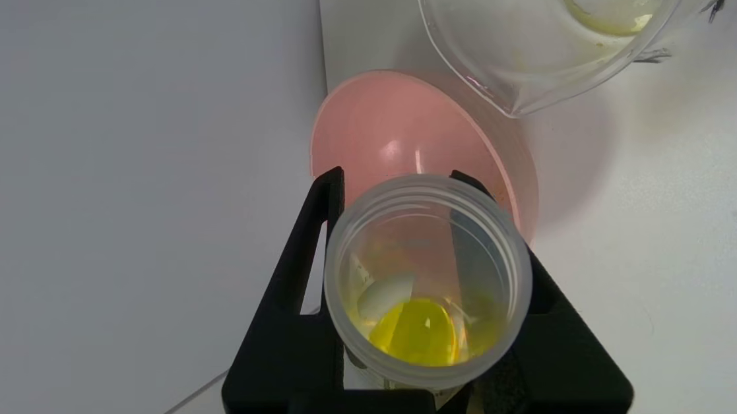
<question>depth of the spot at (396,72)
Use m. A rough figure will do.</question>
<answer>0.20 metres or so.</answer>
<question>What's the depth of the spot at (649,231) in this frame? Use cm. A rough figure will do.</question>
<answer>Roughly 23 centimetres from the viewpoint.</answer>
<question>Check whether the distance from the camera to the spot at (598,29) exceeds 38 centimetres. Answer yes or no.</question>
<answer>no</answer>
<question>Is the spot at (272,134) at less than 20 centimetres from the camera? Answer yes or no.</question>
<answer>no</answer>
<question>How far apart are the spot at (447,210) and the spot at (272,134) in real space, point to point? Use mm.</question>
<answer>Roughly 264 millimetres in a straight line.</answer>
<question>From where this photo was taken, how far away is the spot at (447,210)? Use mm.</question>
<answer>The depth is 89 millimetres.</answer>
